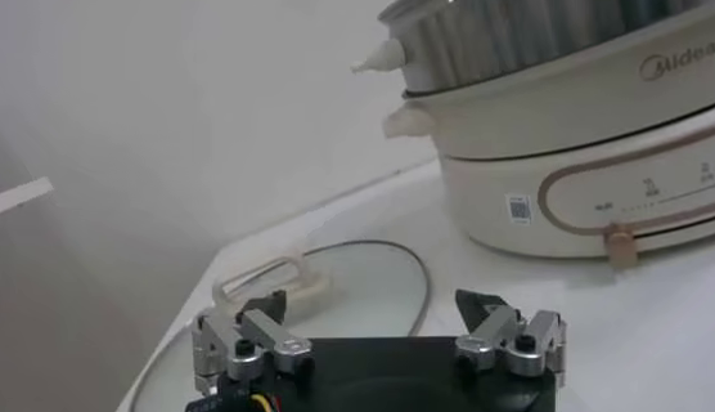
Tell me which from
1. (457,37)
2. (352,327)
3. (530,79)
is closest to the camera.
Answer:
(530,79)

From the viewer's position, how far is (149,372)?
41.8 centimetres

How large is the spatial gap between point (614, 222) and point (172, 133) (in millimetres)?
647

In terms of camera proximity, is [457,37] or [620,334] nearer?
[620,334]

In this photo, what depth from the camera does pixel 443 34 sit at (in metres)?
0.287

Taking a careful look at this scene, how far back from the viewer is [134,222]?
2.435 ft

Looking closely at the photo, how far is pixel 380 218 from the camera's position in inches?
22.40

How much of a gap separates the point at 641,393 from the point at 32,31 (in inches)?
33.51

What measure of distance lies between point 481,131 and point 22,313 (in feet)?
3.007

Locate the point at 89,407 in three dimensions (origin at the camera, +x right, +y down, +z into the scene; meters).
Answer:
(-0.563, 0.421, 0.871)

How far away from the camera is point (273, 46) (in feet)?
2.169

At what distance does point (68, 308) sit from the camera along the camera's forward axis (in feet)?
2.599

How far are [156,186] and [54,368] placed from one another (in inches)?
18.14

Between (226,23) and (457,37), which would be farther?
(226,23)

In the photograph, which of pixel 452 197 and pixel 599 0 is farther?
pixel 452 197

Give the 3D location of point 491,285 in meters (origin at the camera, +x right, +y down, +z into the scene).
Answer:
(0.105, 0.062, 0.334)

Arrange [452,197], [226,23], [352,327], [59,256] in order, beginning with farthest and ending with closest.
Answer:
1. [59,256]
2. [226,23]
3. [452,197]
4. [352,327]

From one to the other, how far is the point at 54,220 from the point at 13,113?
189 millimetres

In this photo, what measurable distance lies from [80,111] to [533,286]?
2.363 ft

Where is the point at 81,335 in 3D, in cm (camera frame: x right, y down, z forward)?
(-54.2, 25.3, 81.4)

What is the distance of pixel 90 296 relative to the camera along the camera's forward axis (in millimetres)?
786

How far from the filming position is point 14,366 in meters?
0.829

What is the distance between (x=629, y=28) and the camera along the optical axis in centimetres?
23.2
